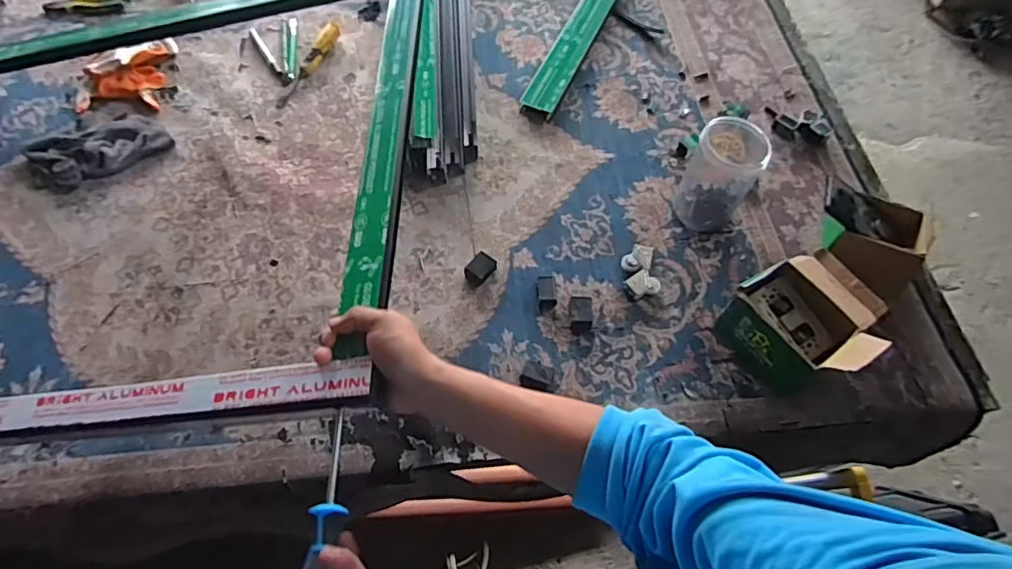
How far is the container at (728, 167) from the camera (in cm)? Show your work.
Opposite edges: (750, 121), (687, 228)
True span across the view ≈ 19.5 cm
Span in the image = sqrt((750 - 687)^2 + (228 - 121)^2) = 124 px
Focal length ≈ 560 px
Depth = focal length * true span / span in the image = 560 * 19.5 / 124 = 88.1 cm
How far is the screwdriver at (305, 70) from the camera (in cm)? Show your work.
Opposite edges: (336, 21), (282, 108)
True span across the view ≈ 19.5 cm
Span in the image = sqrt((336 - 282)^2 + (108 - 21)^2) = 102 px
Depth = focal length * true span / span in the image = 560 * 19.5 / 102 = 107.1 cm
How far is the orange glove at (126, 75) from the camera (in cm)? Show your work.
Opposite edges: (76, 110), (176, 42)
True span across the view ≈ 22.4 cm
Span in the image = sqrt((176 - 76)^2 + (110 - 42)^2) = 121 px
Depth = focal length * true span / span in the image = 560 * 22.4 / 121 = 103.7 cm
